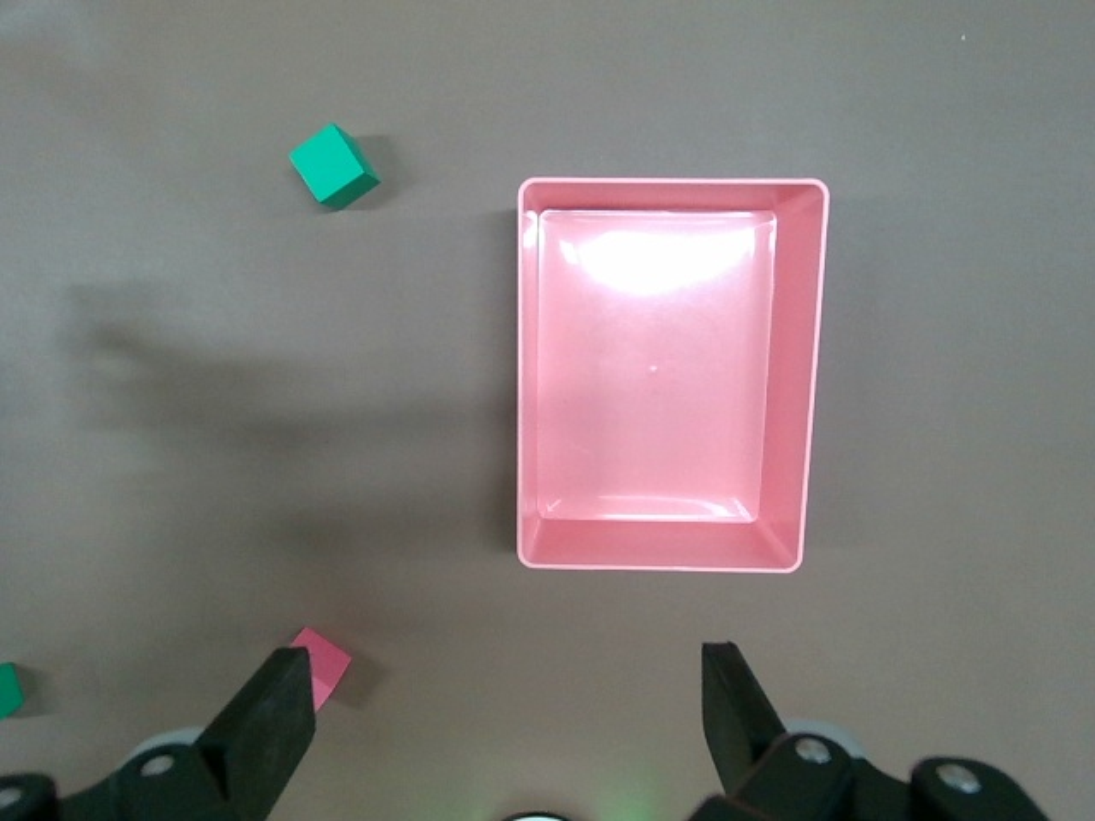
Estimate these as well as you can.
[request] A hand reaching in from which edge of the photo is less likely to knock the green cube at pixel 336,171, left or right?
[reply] right
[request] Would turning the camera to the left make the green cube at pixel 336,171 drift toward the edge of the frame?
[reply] no
